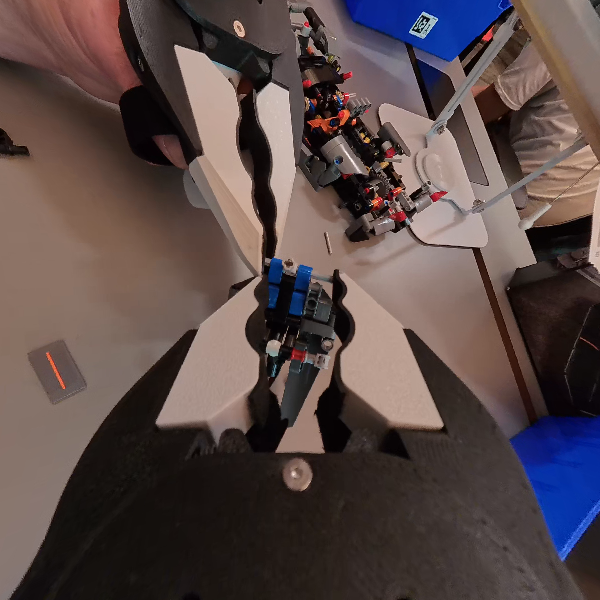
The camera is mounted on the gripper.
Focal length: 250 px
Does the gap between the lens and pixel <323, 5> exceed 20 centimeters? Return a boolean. true
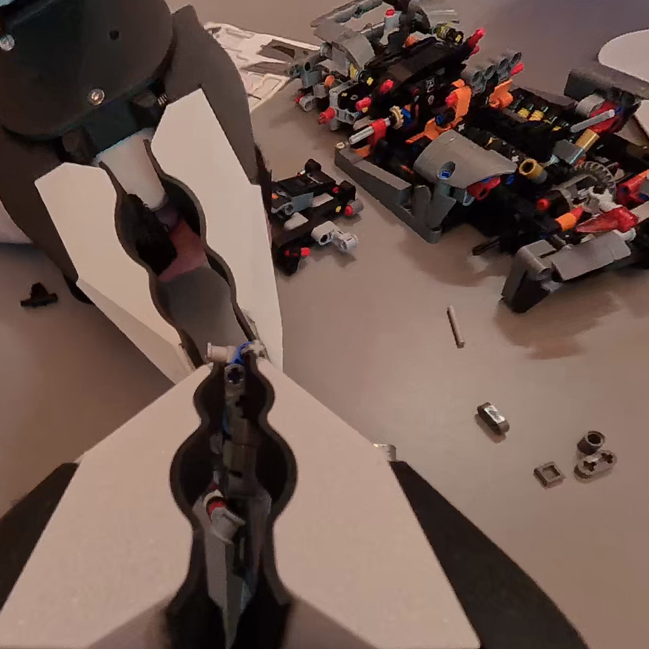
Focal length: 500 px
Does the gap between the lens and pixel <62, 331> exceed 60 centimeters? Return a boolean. false
